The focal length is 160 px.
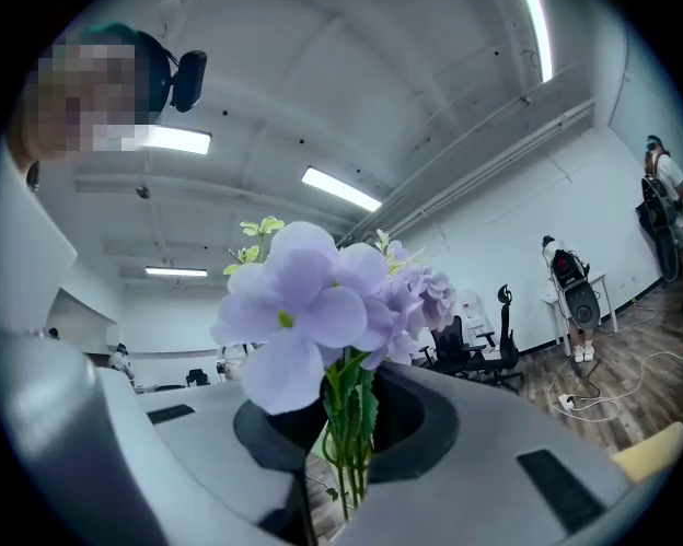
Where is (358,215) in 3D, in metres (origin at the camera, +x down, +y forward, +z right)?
(-1.471, 4.090, 0.423)

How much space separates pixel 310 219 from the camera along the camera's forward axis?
3.703 m

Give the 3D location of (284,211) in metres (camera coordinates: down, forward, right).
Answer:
(-1.273, 3.276, -1.194)

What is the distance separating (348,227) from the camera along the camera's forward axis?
433.6 centimetres

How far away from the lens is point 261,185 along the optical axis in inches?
106.63

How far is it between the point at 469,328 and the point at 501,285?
0.980 m

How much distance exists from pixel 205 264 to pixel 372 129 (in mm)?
4940

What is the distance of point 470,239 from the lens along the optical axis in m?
2.707

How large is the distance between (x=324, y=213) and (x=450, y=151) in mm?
2976

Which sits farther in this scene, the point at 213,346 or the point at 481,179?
the point at 213,346

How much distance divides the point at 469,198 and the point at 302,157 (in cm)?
328.3

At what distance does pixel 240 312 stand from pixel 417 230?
4.072 m

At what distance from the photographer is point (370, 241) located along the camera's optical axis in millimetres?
3844

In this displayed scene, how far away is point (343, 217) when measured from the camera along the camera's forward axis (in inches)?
159.76

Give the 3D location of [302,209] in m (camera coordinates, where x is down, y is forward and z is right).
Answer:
(-1.314, 3.305, -0.806)

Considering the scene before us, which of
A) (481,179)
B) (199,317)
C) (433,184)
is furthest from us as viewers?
(199,317)

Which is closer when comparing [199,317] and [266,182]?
[266,182]

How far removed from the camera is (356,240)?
4.169 m

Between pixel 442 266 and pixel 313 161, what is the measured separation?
3.180m

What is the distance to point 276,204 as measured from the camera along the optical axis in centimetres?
306.5

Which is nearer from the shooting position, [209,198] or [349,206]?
[209,198]

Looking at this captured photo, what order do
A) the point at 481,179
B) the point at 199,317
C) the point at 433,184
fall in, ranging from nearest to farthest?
the point at 481,179
the point at 433,184
the point at 199,317

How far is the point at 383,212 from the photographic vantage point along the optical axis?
11.566 feet
